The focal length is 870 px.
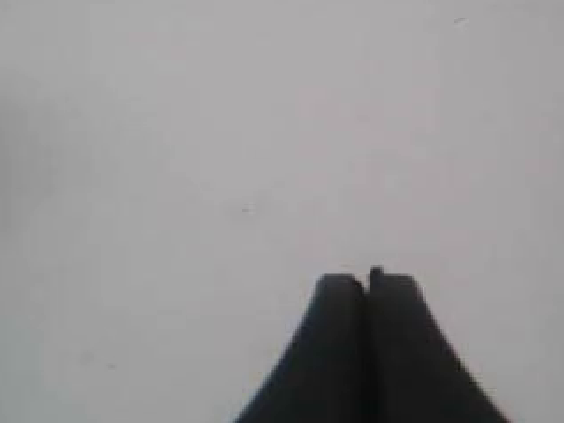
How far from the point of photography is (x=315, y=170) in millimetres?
354

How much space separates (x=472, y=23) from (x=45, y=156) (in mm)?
208

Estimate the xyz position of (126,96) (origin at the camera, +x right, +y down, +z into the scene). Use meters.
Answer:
(-0.072, -0.053, 0.405)

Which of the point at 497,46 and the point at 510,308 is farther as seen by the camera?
the point at 497,46

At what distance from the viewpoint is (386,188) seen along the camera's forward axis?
0.341 meters

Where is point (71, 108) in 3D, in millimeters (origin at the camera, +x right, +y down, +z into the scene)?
(-95, -47, 403)

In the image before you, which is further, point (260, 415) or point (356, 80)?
point (356, 80)

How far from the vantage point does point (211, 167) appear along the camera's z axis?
0.363 meters

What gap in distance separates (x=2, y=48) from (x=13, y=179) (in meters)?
0.105

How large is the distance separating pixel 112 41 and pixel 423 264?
0.701 feet

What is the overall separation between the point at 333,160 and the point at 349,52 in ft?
0.254

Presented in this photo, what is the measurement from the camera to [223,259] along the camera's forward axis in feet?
1.070

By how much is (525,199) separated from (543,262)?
0.105ft

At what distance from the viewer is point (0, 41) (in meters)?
0.451

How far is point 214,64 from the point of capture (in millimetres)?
416

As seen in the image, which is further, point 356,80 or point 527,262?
point 356,80

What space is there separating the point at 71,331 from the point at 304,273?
0.081 m

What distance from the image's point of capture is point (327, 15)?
0.437m

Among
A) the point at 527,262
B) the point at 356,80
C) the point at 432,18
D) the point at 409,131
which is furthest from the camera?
the point at 432,18

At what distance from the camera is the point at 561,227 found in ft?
1.038

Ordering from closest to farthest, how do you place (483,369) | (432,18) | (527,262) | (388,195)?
1. (483,369)
2. (527,262)
3. (388,195)
4. (432,18)

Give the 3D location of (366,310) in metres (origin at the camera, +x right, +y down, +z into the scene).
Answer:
(0.010, 0.012, 0.104)

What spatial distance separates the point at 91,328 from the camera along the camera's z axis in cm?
31.2
